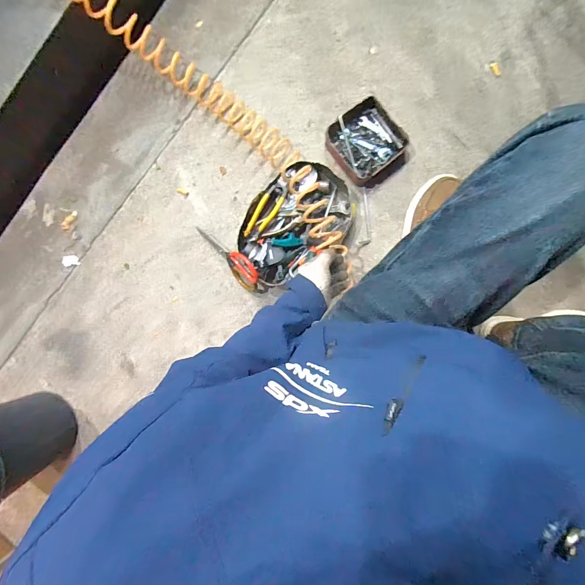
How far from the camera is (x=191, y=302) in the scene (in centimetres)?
87.6

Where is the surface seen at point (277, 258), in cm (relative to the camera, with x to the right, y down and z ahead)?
(-3.8, -8.5, 81.0)

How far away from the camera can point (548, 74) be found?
2.539ft

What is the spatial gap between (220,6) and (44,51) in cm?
42.9

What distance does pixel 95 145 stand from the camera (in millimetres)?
873

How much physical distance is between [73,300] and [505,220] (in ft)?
3.326

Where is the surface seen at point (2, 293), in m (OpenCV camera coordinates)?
(-0.809, 0.002, 0.904)

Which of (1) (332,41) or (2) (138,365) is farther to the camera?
(2) (138,365)

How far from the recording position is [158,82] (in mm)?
829

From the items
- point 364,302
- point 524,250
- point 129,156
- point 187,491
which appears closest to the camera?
point 187,491

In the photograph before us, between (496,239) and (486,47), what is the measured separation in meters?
0.733

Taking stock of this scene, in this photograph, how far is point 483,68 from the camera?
0.783 m

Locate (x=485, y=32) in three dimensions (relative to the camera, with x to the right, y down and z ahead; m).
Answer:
(0.460, -0.619, 0.772)

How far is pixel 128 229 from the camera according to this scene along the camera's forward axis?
2.867 ft

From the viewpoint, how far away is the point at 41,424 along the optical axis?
906mm

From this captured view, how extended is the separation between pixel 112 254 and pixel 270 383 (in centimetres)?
82.0

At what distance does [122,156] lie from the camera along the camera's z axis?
0.871 m

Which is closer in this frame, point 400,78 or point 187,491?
point 187,491

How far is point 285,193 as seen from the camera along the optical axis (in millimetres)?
788

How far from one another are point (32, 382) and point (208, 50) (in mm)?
1026

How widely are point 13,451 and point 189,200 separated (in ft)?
2.620

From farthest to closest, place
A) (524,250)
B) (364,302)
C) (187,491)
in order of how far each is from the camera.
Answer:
(364,302)
(524,250)
(187,491)

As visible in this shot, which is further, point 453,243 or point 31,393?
point 31,393
